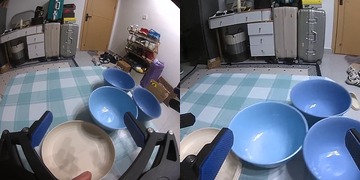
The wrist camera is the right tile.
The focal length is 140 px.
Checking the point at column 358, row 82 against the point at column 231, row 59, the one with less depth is the point at column 358, row 82.
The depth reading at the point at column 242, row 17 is 5.9 feet.
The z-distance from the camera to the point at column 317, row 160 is 0.9 feet.
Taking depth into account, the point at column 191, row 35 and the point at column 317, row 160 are 9.0 feet apart.
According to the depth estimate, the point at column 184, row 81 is 6.2 feet from the camera.
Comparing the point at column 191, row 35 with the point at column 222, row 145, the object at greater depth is the point at column 191, row 35.
